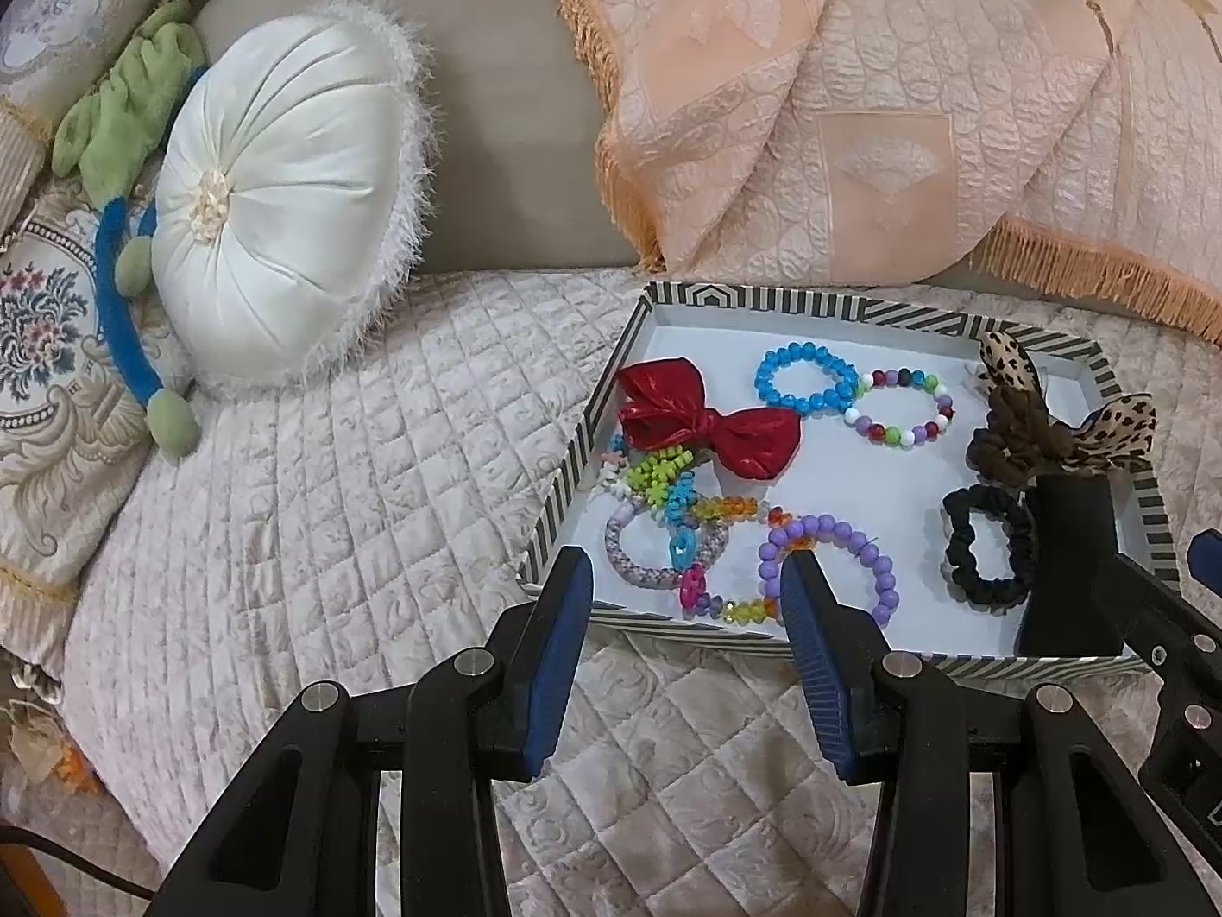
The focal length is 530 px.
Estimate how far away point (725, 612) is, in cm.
23.4
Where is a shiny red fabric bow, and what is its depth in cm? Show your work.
Location: (664, 413)
Edges: (628, 394), (798, 440)
Size in pixels = sqrt((798 - 628)**2 + (440 - 394)**2) = 176 px
Actual size ~ 10.0 cm
Depth = focal length * actual size / size in pixels = 530 * 10.0 / 176 = 30.1 cm
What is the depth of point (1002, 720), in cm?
6.5
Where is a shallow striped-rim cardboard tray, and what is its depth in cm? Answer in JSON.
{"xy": [841, 315], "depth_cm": 33.6}
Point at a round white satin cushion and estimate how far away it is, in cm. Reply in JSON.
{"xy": [294, 167], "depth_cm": 29.2}
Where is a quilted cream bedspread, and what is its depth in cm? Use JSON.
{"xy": [343, 529], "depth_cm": 28.8}
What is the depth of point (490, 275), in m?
0.488
